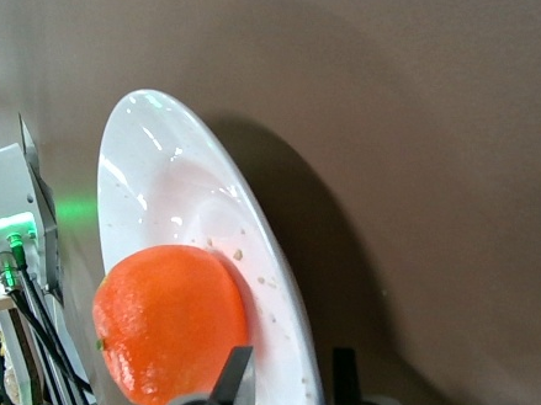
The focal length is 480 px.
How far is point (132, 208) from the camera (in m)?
0.26
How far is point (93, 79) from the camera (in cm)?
35.6
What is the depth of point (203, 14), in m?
0.21
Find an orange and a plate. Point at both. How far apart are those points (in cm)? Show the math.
Orange: at (168, 319), depth ≈ 19.3 cm
Plate: at (175, 190), depth ≈ 23.2 cm
Offset across the image ≈ 5.4 cm
Depth offset = 23.2 - 19.3 = 3.9 cm
Total distance = sqrt(offset across the image^2 + depth offset^2) = sqrt(5.4^2 + 3.9^2) = 6.7 cm
